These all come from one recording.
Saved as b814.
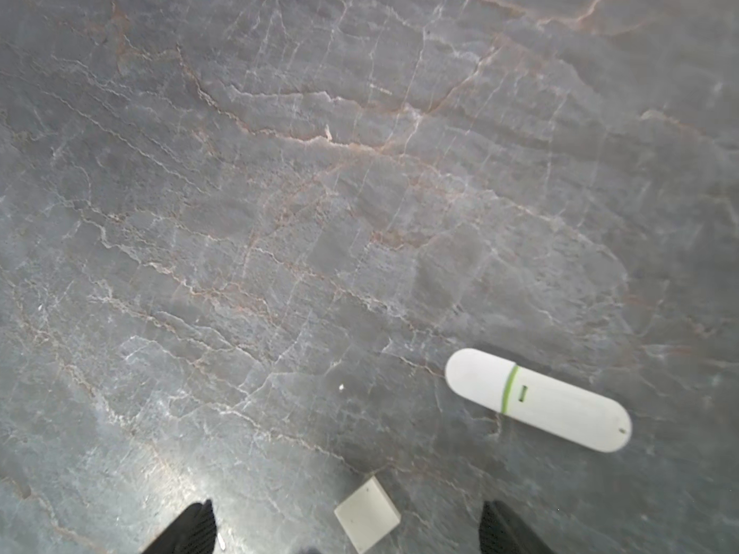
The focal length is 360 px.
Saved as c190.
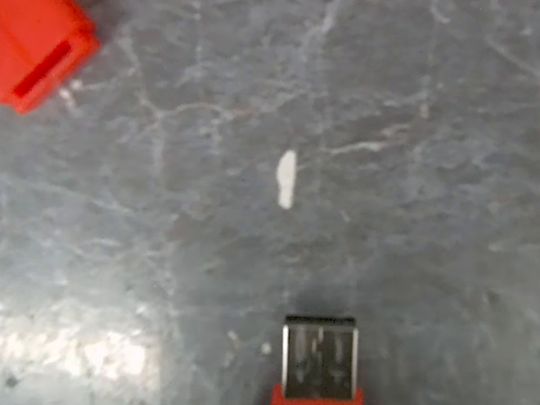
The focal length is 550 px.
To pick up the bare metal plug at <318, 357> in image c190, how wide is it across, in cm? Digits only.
1.2
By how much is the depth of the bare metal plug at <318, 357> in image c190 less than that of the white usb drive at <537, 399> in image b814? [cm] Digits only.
3.1
